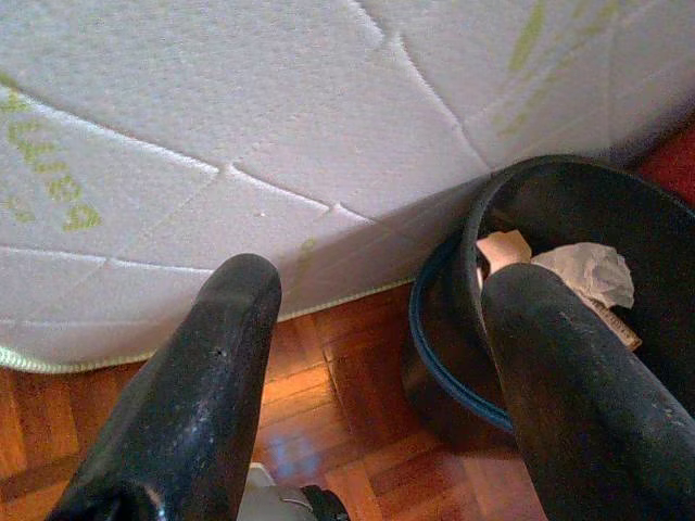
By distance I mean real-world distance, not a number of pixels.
Any idea how far pixel (425, 232) is from pixel (443, 199)? Reply in plain English.
Answer:
The vector from pixel (425, 232) to pixel (443, 199) has a length of 81 mm.
At what distance from the camera does pixel (579, 252) appear? Reply in plain English.
Answer:
Seen from the camera, pixel (579, 252) lies at a depth of 499 mm.
Pixel (425, 232) or pixel (482, 56), which one's closer? Reply in plain English.
Answer:
From the camera's viewpoint, the closer of pixel (482, 56) and pixel (425, 232) is pixel (482, 56).
